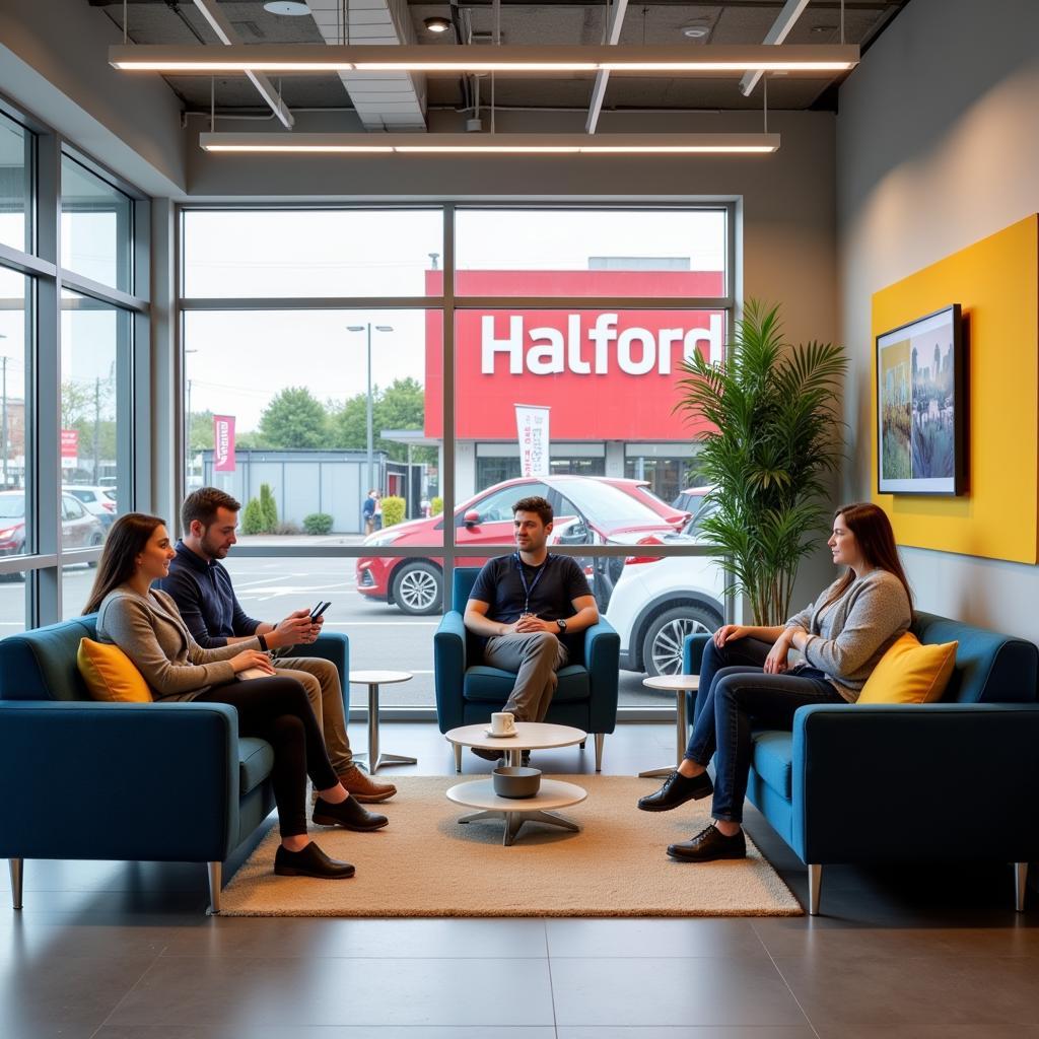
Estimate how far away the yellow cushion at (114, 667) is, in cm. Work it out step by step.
Edges: (81, 639), (152, 701)
True size ≈ 30.6 cm
Size in the image = √((152 - 81)² + (701 - 639)²) = 94 px
Focal length ≈ 1170 px
Depth = focal length × true size / size in the image = 1170 × 30.6 / 94 = 380.9 cm
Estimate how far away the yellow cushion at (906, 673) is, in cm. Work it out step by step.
Edges: (857, 703), (957, 642)
True size ≈ 38.6 cm
Size in the image = √((957 - 857)² + (703 - 642)²) = 117 px
Depth = focal length × true size / size in the image = 1170 × 38.6 / 117 = 386.0 cm
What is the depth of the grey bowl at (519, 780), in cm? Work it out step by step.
Edges: (492, 782), (540, 782)
True size ≈ 17.9 cm
Size in the image = 540 - 492 = 48 px
Depth = focal length × true size / size in the image = 1170 × 17.9 / 48 = 436.3 cm
